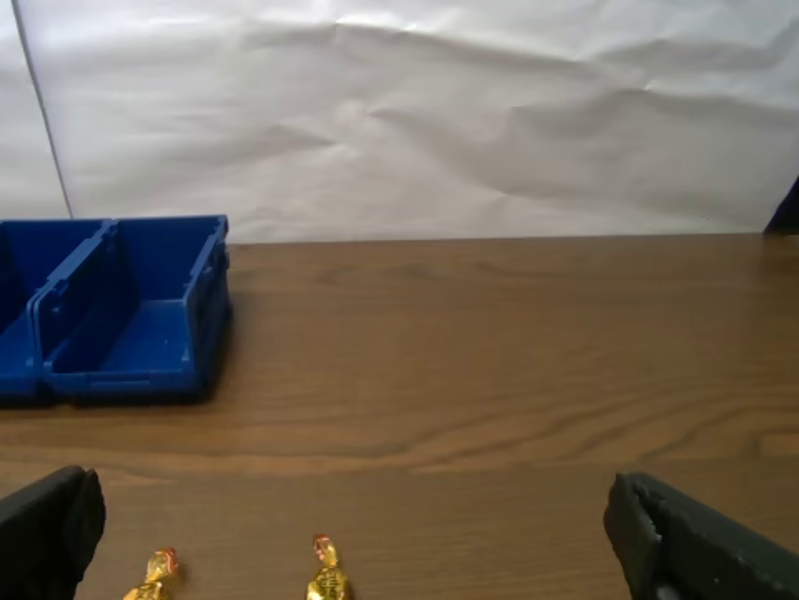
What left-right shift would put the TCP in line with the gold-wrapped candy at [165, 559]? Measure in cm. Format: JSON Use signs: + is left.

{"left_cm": 9.8}

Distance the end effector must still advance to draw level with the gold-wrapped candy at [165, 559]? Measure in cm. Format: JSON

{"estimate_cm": 10.1}

